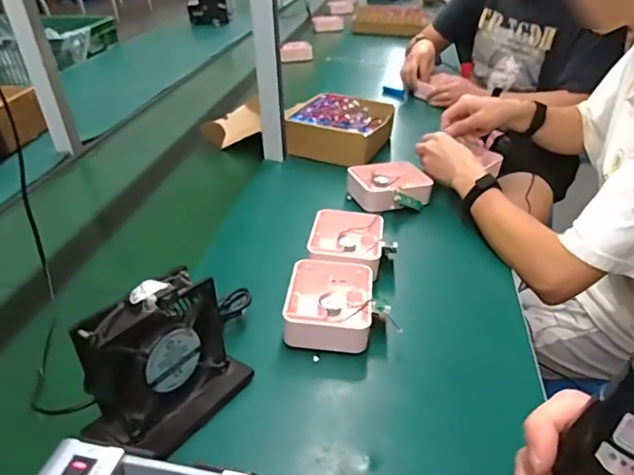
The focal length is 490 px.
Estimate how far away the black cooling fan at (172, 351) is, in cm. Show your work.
Edge pixels: (82, 437), (247, 365)
Real size ≈ 16.7 cm
Apparent size = √((247 - 82)² + (437 - 365)²) = 180 px
Depth = focal length · real size / apparent size = 490 · 16.7 / 180 = 45.5 cm
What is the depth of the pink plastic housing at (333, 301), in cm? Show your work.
Edge pixels: (327, 260), (327, 351)
Real size ≈ 11.2 cm
Apparent size = 351 - 260 = 91 px
Depth = focal length · real size / apparent size = 490 · 11.2 / 91 = 60.3 cm
